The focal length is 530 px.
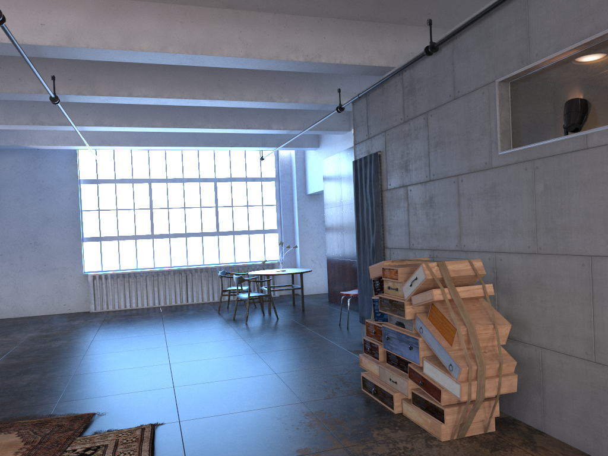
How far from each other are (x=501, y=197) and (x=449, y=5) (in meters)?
2.66

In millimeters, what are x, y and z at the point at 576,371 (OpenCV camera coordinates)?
(1704, 903, 3584)

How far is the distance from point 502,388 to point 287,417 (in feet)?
5.93

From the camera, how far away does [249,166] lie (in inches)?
519

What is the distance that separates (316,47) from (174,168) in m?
7.60

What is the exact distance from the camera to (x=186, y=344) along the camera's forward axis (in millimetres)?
7762

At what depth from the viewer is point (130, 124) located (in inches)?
348

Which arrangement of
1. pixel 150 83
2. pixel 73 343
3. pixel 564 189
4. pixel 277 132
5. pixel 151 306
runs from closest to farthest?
pixel 564 189
pixel 150 83
pixel 73 343
pixel 277 132
pixel 151 306

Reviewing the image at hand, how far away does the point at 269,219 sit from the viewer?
43.8ft

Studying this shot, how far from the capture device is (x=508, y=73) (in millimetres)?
4099

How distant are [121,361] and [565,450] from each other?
17.7 ft

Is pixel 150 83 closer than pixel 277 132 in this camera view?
Yes

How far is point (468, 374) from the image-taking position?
3.64 m

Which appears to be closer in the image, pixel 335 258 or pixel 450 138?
pixel 450 138

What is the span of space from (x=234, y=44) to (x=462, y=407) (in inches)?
167

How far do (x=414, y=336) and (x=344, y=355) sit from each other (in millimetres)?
2544

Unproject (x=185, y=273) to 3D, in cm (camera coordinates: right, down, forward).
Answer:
(-337, 81, 1258)

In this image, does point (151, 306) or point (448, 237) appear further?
point (151, 306)

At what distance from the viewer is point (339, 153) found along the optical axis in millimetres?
10621

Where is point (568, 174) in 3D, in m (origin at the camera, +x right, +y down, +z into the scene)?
(1.64, -0.44, 3.57)

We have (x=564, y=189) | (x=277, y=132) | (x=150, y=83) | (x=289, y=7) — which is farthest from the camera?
(x=277, y=132)

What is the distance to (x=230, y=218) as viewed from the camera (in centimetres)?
1303

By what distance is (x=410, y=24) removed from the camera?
6.21 m
